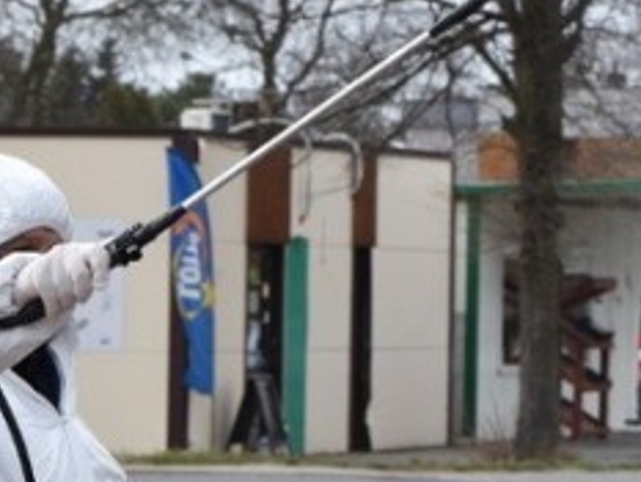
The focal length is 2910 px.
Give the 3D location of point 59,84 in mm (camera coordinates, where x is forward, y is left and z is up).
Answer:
(53274, 4734, 2849)

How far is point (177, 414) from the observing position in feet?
99.7

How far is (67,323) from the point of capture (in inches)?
161

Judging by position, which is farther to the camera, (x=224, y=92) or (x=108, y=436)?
(x=224, y=92)

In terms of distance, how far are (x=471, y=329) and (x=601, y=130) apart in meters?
4.34

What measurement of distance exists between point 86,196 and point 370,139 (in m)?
5.43

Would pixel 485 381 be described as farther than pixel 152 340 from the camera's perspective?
Yes

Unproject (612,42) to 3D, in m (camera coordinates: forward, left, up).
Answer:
(29.33, -2.95, 2.00)

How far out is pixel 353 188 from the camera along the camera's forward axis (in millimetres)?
33638

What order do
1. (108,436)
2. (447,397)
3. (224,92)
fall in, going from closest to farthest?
1. (108,436)
2. (447,397)
3. (224,92)

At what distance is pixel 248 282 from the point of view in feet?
104

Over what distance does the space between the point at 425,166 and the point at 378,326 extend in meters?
2.14

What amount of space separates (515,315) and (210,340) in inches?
306

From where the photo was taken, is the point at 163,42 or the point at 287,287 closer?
the point at 287,287

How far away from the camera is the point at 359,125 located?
3563 cm

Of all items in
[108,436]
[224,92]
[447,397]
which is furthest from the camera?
[224,92]

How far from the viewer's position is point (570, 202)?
3584 centimetres

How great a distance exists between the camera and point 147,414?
3046 centimetres

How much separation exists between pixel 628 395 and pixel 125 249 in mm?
33152

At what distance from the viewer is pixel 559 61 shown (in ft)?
96.7

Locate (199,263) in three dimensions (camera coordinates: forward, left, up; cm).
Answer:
(3028, 125, -23)

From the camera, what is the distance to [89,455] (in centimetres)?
435

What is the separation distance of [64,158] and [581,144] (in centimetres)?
773
